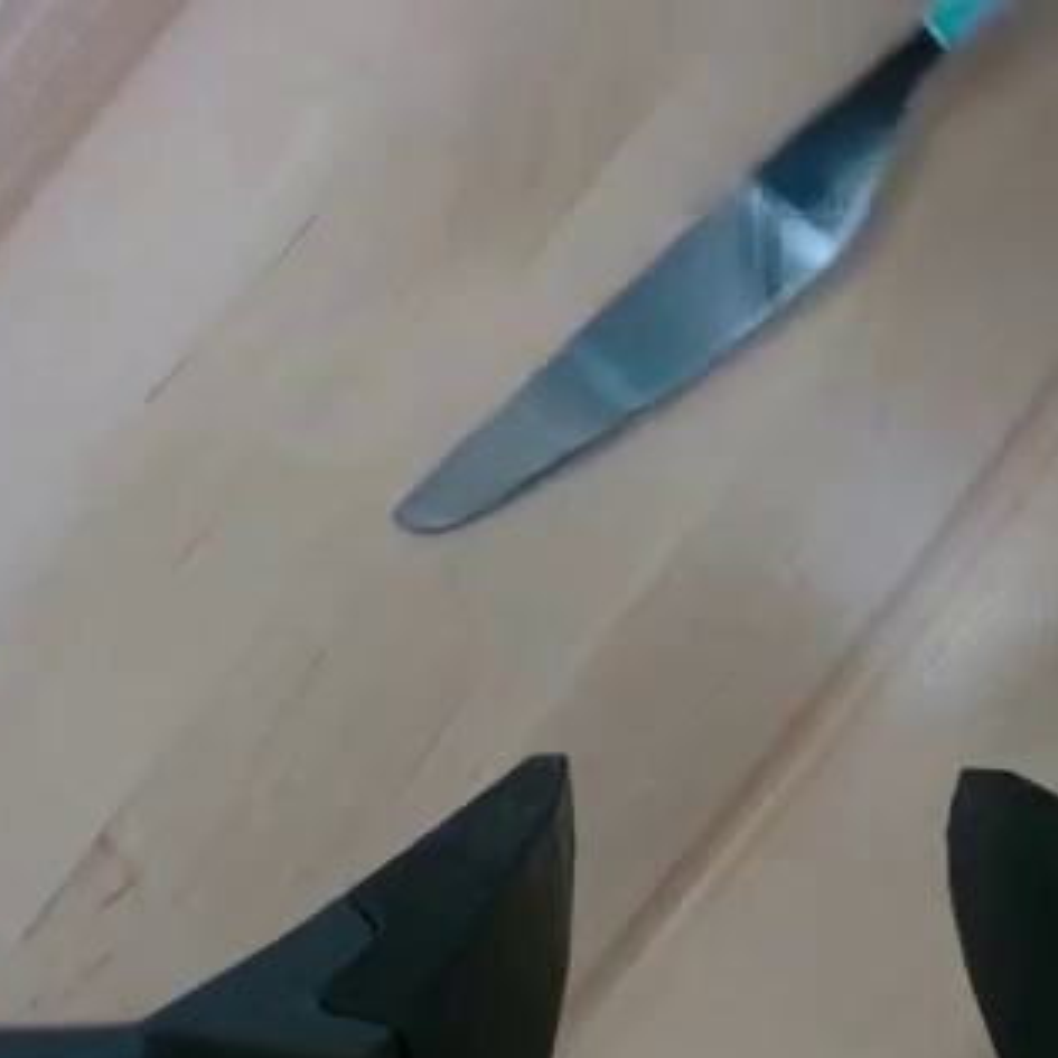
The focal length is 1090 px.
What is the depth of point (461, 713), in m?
0.174
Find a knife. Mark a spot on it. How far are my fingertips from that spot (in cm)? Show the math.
Where the fingertips would meet: pixel (765, 806), depth ≈ 11.0 cm
Knife: pixel (656, 337), depth ≈ 17.2 cm
Ahead = object depth - fingertip depth = 17.2 - 11.0 = 6.2 cm
Right of the fingertips ≈ -1.1 cm
Down from the fingertips ≈ -6.3 cm
Distance = sqrt(ahead^2 + right^2 + down^2) = sqrt(6.2^2 + (-1.1)^2 + (-6.3)^2) = 8.9 cm
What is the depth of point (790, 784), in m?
0.176
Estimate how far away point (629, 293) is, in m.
0.172
